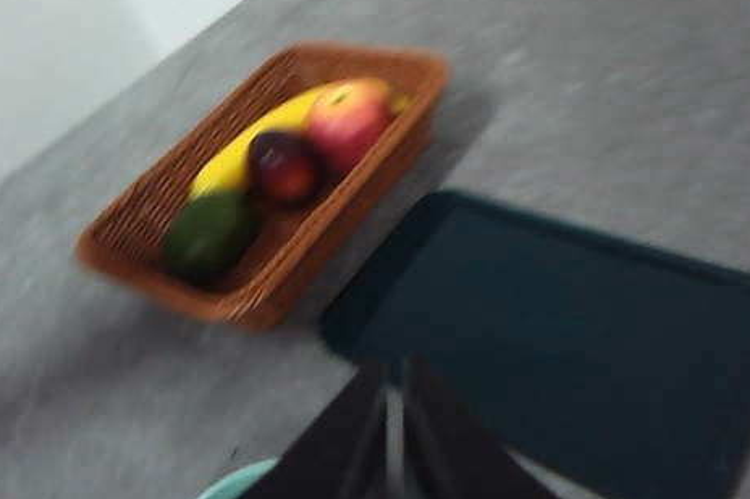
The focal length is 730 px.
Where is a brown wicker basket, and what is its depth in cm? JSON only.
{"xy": [257, 293], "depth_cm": 46.4}
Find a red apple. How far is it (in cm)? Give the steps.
Pixel: (348, 118)
Endpoints: (318, 149), (380, 87)
Size in pixels = √((380 - 318)² + (149 - 87)²) = 88 px
Physical size ≈ 6.9 cm
Distance = focal length × physical size / size in pixels = 730 × 6.9 / 88 = 57.2 cm
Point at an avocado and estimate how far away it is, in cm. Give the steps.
Pixel: (214, 228)
Endpoints: (179, 213), (237, 259)
Size in pixels = √((237 - 179)² + (259 - 213)²) = 74 px
Physical size ≈ 5.7 cm
Distance = focal length × physical size / size in pixels = 730 × 5.7 / 74 = 56.2 cm
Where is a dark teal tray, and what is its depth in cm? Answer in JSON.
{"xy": [621, 360], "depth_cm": 42.0}
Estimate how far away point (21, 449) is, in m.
0.500
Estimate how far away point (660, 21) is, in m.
0.654
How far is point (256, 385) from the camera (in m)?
0.484
